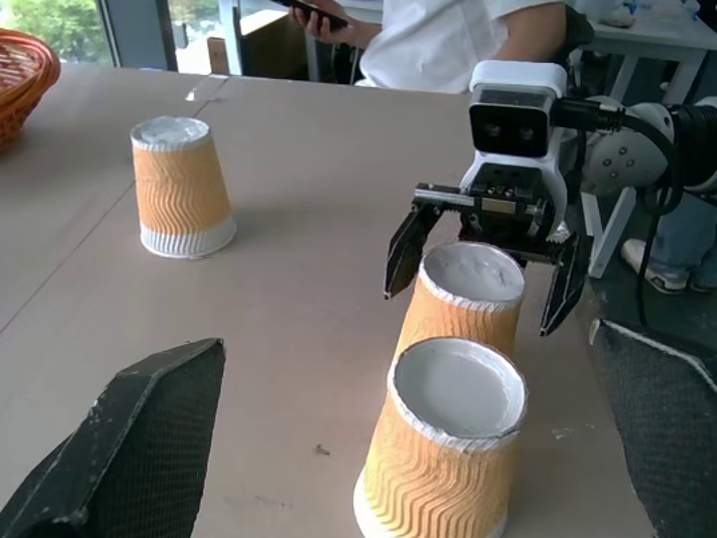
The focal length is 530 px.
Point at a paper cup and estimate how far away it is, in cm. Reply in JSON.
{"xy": [431, 501], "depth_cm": 20.7}
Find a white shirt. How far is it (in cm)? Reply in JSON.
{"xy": [428, 47], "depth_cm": 93.0}
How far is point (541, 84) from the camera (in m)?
0.286
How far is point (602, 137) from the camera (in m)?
0.350
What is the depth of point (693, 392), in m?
0.071
